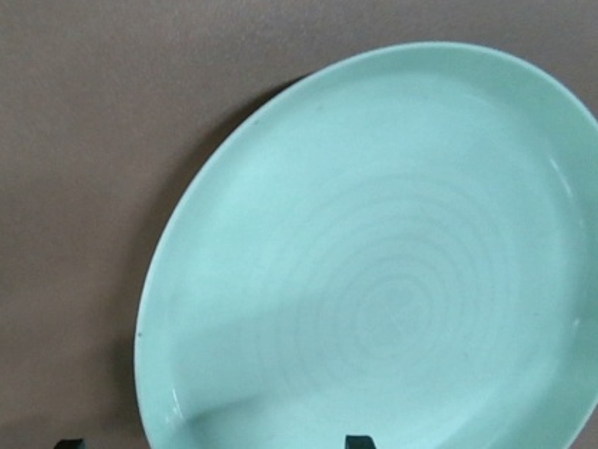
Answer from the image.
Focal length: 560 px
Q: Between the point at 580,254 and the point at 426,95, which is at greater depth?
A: point at 580,254
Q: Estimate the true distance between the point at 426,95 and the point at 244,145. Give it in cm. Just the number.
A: 6.0
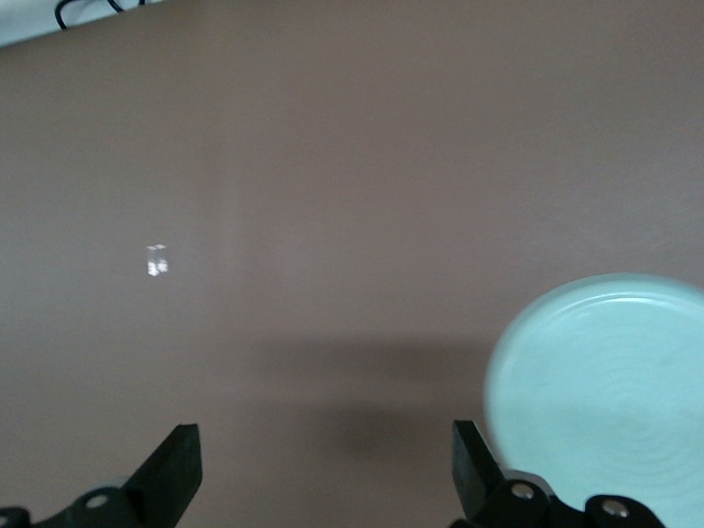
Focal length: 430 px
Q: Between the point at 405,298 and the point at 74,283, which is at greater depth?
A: point at 74,283
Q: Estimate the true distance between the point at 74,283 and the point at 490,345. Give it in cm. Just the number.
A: 44.1
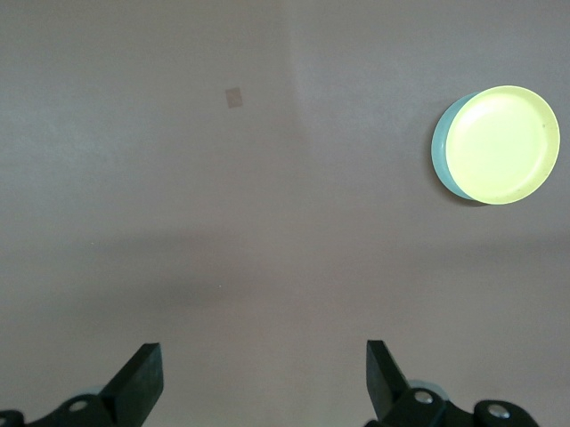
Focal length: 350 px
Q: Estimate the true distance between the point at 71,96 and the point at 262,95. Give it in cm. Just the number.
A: 30.3
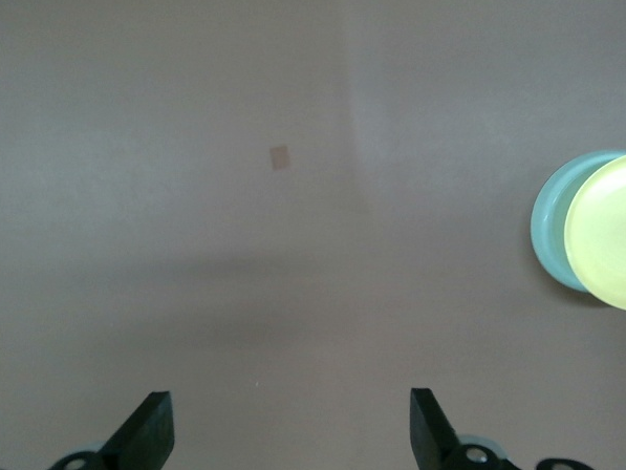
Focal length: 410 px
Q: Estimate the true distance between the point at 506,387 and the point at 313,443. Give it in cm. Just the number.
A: 28.0
